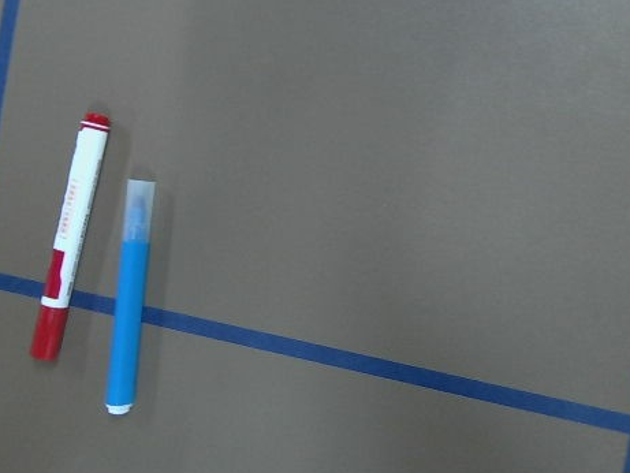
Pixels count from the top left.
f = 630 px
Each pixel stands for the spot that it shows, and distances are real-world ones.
Tell me how far it is between pixel (145,249) and pixel (547,414). A rough figure will do. -> roughly 9 inches
In this picture, how far from the camera is pixel (51,88)? A rough figure will do. -> roughly 15 inches
How distant is pixel (142,306) from pixel (51,88)? A rough figure will do. -> roughly 6 inches
I'd like the distance from the camera to pixel (547,414). A rough figure will do. -> roughly 13 inches
Tell me how far into the scene pixel (142,306) sits, measured from the camera. A rough figure will do. -> roughly 14 inches
Is distance camera to pixel (541,53) smaller than 20 inches? -> yes
Please tell me the depth of pixel (145,249) as seen from the camera. A rough figure will do. -> roughly 14 inches
Not the pixel distance, the real one: how far is pixel (85,146) from pixel (611,315)? A rough figure will do. -> roughly 12 inches
